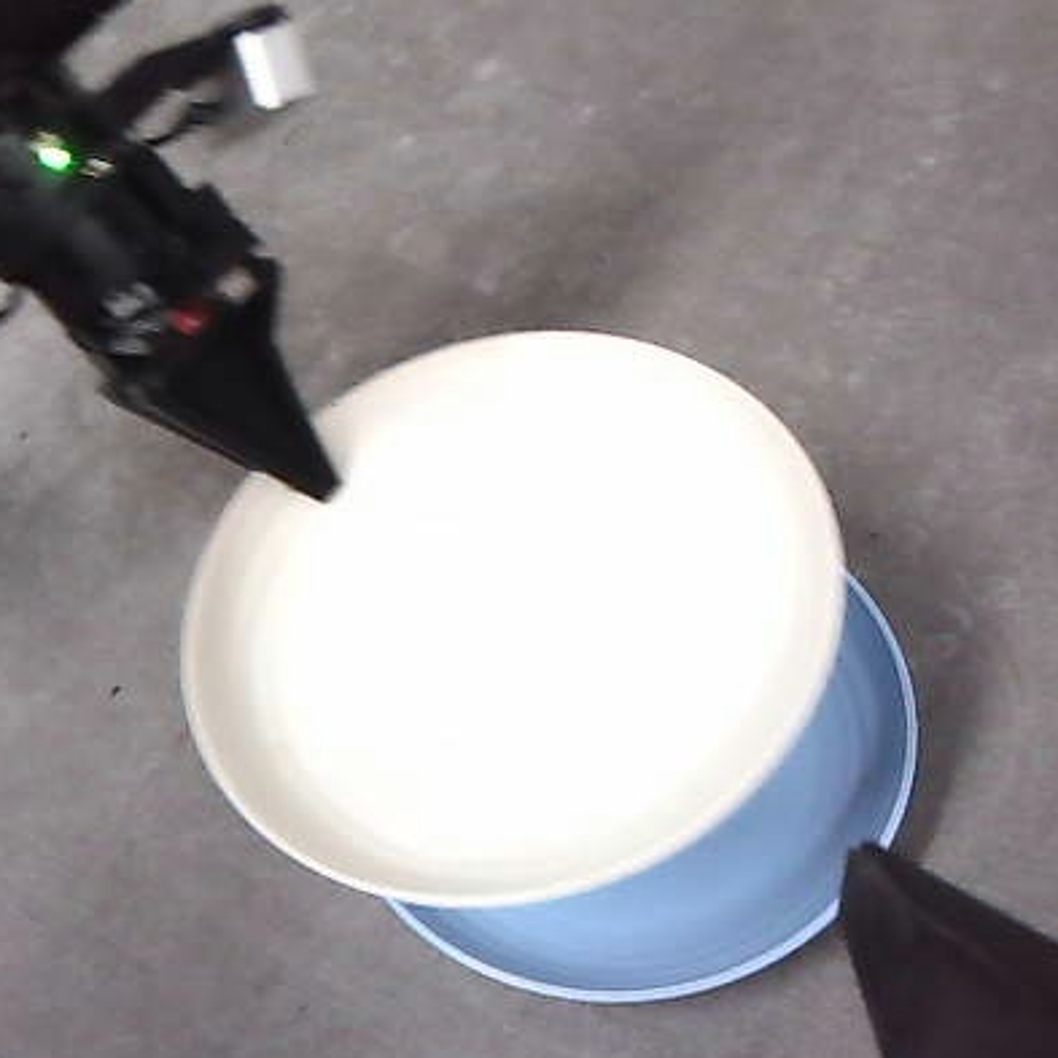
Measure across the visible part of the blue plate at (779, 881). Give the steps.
Physical span: about 15.8 cm
Edges: (510, 983), (910, 704)
Span in pixels = sqrt((910 - 510)^2 + (983 - 704)^2) = 488 px
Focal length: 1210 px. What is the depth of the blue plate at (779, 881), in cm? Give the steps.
Depth = focal length * physical span / span in pixels = 1210 * 15.8 / 488 = 39.2 cm
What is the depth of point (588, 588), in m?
0.375
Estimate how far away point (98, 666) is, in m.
0.523
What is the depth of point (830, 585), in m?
0.330
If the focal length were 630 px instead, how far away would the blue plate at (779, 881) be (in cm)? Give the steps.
Depth = focal length * physical span / span in pixels = 630 * 15.8 / 488 = 20.4 cm
